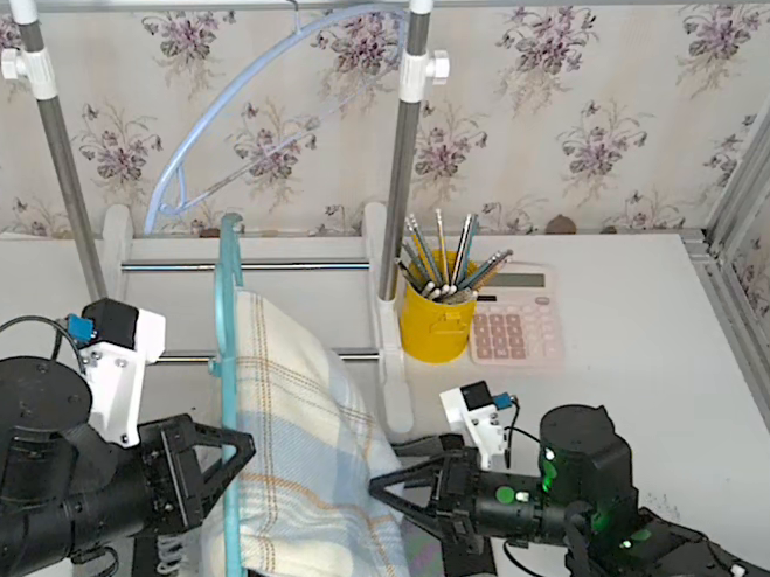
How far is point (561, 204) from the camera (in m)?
1.245
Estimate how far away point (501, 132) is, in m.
1.156
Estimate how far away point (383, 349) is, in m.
1.060
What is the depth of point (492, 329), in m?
1.102
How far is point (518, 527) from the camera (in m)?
0.718
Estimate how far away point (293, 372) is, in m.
0.728
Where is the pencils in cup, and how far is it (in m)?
(438, 272), 1.065 m
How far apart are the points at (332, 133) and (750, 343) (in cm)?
63.6
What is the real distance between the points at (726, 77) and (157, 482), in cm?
95.2
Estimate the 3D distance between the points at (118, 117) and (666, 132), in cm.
74.0
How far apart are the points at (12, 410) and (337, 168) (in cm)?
83.8
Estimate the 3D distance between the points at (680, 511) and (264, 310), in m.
0.562
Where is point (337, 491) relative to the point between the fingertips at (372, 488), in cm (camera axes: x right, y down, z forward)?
-3.6, -0.8, -5.2
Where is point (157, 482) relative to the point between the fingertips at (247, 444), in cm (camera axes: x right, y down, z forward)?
-4.8, 0.9, -9.0
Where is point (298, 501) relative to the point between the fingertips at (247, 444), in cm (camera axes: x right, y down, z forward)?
3.7, 5.8, 8.5
